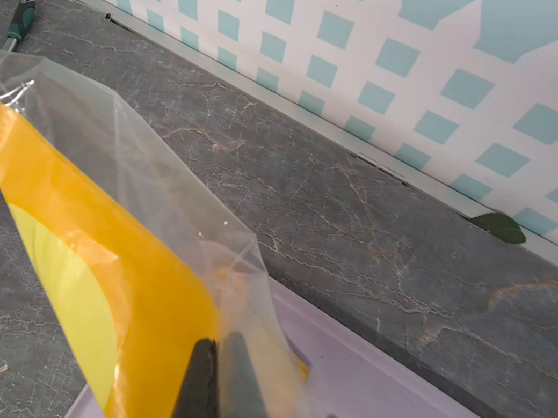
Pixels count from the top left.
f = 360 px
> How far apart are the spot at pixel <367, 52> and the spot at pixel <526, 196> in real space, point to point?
20.2 cm
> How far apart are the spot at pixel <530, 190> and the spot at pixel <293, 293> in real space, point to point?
24.9 cm
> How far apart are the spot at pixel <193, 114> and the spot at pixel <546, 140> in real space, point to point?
32.4 cm
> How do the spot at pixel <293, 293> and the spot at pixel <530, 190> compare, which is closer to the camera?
The spot at pixel <293, 293>
